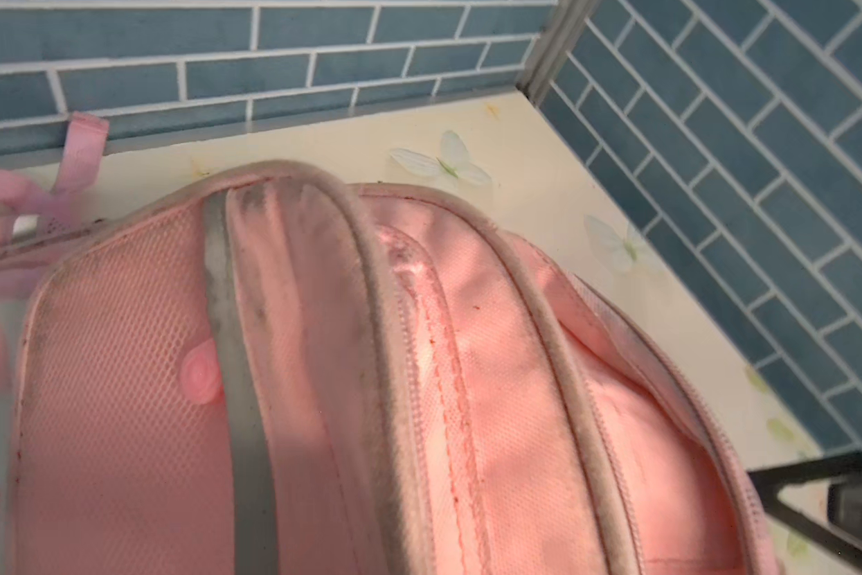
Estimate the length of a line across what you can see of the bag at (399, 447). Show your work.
Real span ≈ 25.1 cm
Edges: (6, 447), (729, 447)
Span in pixels = 729 − 6 = 723 px
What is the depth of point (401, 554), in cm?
7.5
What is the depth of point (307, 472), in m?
0.116
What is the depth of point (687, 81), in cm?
54.8
